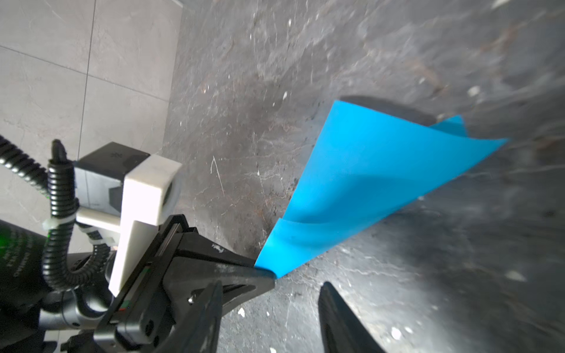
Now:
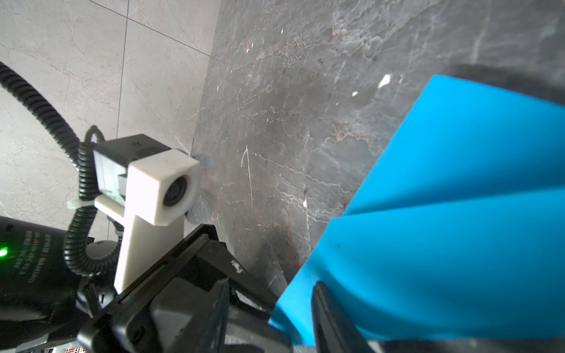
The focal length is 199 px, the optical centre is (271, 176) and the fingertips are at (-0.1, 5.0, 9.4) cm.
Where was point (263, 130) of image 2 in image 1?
[225, 140]
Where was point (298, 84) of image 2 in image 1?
[243, 106]
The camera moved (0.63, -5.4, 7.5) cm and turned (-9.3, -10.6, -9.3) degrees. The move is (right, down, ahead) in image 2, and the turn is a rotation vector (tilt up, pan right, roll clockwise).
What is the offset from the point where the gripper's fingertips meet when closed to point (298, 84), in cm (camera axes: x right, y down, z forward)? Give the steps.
In image 1: (243, 106)
Lens distortion: small
Without the rotation = (243, 106) rotated by (9.3, 10.6, 9.3) degrees = (294, 67)
Disparity in y = 67 - 84 = -17 px
Pixels from centre = 67 - 176 = -109 px
Depth = (focal length * move down - pixels from centre * move ahead) / disparity = (199 * (-5.4) - (-109) * 7.5) / (-17) = (-1074.6 - (-817.5)) / (-17) = -257.1 / (-17) = 15.1 cm
Right of the camera: about 2.0 cm
Down from the camera: about -6.6 cm
From the fingertips = (right, down, depth) - fingertips = (2.0, -6.6, 15.1) - (-0.1, 5.0, 9.4) = (2.1, -11.6, 5.7) cm
Between the fingers? no
